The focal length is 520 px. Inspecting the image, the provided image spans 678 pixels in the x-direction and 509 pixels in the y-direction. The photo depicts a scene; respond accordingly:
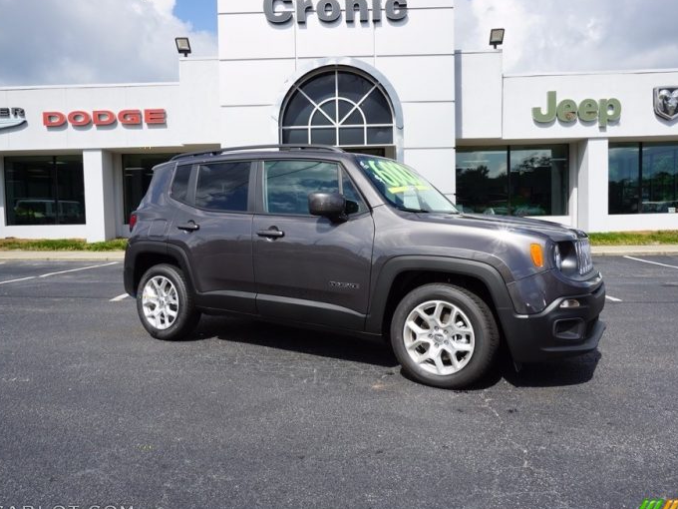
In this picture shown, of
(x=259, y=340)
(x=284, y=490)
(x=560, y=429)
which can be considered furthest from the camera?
(x=259, y=340)

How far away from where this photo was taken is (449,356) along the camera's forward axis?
4032 millimetres

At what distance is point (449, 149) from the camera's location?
52.0 ft

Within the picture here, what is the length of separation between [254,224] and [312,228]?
0.64 metres

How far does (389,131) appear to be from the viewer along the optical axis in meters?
15.6

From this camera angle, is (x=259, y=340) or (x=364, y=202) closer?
(x=364, y=202)

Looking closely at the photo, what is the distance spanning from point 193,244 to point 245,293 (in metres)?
0.80

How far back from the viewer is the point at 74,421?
3.49m

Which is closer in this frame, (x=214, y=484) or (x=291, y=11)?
(x=214, y=484)

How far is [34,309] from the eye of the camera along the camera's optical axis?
746 cm

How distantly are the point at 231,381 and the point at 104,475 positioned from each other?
1.53 meters

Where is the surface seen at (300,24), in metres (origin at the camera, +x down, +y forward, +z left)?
(-7.04, 15.77, 1.18)

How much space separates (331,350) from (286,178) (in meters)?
1.73

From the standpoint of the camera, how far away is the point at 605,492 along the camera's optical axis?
258cm

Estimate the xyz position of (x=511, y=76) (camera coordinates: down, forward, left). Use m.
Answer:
(-5.96, 17.25, -5.78)

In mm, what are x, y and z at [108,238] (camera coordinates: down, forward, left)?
(-616, 19274, 8584)

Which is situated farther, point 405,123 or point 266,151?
point 405,123

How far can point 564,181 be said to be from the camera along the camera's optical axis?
19.4 m

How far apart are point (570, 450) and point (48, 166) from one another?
21.8m

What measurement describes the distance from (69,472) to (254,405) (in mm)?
1260

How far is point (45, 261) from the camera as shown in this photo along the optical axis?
1513 cm

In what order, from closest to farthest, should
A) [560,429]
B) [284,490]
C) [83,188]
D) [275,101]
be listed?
[284,490] < [560,429] < [275,101] < [83,188]

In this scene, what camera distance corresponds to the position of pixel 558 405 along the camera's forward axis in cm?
370
